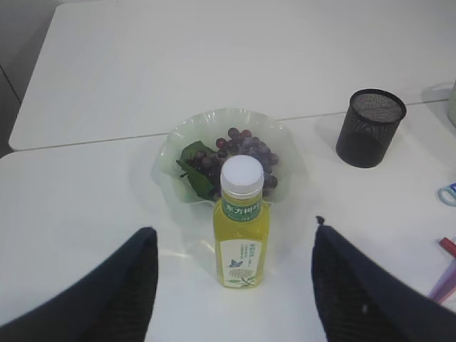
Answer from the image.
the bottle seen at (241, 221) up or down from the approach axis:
down
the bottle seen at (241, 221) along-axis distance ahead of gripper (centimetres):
20.2
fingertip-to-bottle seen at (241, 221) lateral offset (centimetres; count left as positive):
-1.0
